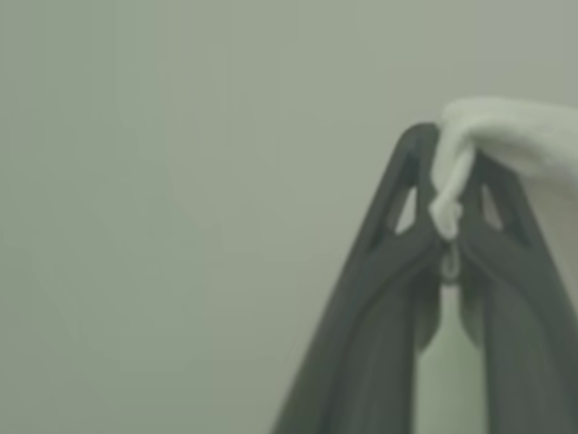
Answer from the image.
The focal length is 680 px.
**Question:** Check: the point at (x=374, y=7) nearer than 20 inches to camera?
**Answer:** Yes

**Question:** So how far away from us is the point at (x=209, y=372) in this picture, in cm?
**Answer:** 32.6 centimeters

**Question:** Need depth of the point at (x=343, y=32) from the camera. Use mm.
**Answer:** 292 millimeters

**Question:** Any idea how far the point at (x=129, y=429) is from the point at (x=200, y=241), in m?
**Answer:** 0.087 meters

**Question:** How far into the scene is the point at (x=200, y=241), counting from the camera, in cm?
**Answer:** 31.8 centimeters

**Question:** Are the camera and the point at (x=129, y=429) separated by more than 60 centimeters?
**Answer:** No

